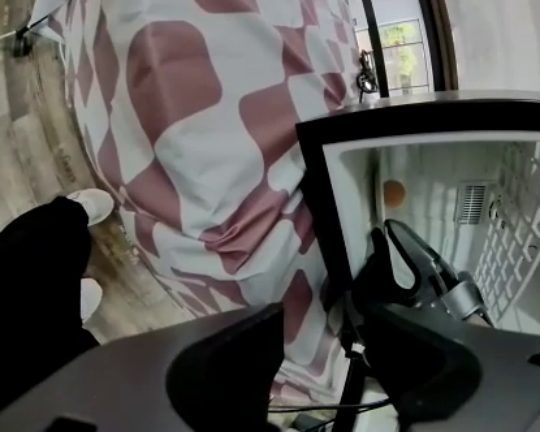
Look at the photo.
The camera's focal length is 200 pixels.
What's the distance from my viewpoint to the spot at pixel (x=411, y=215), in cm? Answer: 32.3 cm
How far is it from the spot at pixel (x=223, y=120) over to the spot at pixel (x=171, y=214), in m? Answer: 0.078 m
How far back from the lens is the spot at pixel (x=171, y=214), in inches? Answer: 6.0 in
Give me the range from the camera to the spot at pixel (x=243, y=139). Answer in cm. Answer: 14.8 cm
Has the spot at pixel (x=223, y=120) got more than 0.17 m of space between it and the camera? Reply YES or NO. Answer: NO
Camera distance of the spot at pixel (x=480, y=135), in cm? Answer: 7.4 cm
